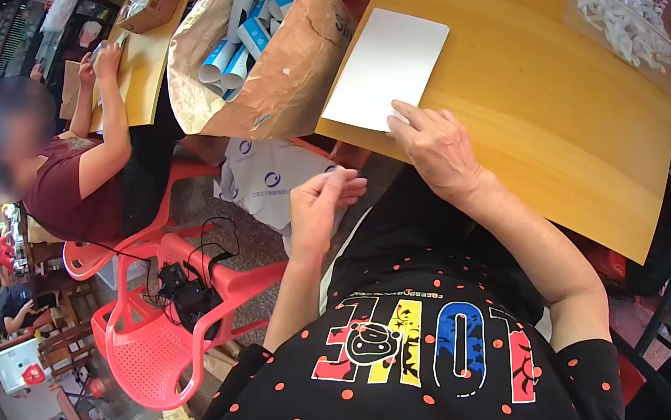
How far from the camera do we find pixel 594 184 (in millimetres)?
290

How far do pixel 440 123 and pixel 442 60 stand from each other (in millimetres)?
127

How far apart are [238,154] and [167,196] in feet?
1.11

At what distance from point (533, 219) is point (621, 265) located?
1.160 feet

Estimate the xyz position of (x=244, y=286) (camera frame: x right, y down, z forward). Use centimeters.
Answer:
(-27.8, 22.3, 80.5)

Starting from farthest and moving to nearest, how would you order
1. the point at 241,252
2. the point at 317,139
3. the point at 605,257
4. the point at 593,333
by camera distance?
the point at 241,252
the point at 317,139
the point at 605,257
the point at 593,333

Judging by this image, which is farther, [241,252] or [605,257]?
[241,252]

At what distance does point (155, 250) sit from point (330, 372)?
37.82 inches

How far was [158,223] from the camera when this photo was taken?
87.0 centimetres

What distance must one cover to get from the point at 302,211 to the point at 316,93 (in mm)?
256

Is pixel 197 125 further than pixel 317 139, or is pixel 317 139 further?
pixel 317 139

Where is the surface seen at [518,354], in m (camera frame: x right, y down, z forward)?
(0.152, 0.125, 0.185)

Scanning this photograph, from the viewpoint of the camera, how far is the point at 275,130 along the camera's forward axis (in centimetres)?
49.3

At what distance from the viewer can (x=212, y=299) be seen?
84.2cm

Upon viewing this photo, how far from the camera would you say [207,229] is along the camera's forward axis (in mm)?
1211

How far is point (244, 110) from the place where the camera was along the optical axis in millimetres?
392

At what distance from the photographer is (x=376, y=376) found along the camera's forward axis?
194 millimetres

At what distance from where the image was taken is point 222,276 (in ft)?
2.64

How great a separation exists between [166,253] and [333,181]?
0.85 m

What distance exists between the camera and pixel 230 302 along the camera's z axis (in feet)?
2.50

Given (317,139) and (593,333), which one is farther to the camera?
(317,139)

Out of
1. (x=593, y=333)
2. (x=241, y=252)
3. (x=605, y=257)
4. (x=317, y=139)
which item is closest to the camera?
(x=593, y=333)

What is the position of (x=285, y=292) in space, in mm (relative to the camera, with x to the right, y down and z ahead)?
(-69, 109, 368)
